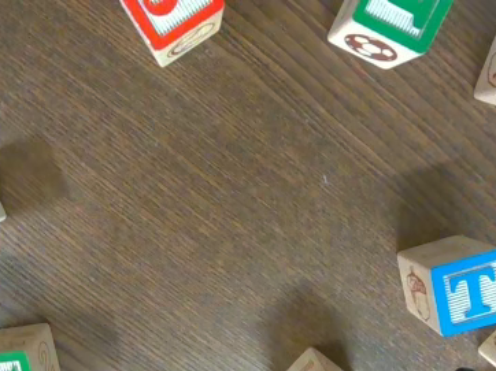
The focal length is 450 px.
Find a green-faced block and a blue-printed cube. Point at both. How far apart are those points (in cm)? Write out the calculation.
Green-faced block: pixel (8, 367), depth ≈ 18.2 cm
Blue-printed cube: pixel (455, 275), depth ≈ 17.5 cm
Gap in the image plane ≈ 18.3 cm
Depth gap = 18.2 - 17.5 = 0.7 cm
Total distance = √(gap in the image plane² + depth gap²) = √(18.3² + 0.7²) = 18.3 cm
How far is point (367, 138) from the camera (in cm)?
19.4
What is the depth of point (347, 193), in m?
0.20
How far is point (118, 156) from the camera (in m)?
0.20
